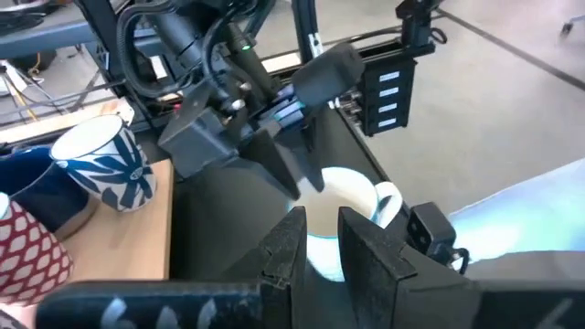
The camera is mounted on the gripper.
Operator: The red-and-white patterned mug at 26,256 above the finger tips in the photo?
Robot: no
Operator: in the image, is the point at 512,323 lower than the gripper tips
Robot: yes
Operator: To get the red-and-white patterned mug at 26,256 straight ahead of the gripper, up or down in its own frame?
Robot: down
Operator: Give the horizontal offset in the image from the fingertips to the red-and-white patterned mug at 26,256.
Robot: left by 26.8 centimetres
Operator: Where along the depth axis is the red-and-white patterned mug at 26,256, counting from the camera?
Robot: about 28.2 centimetres
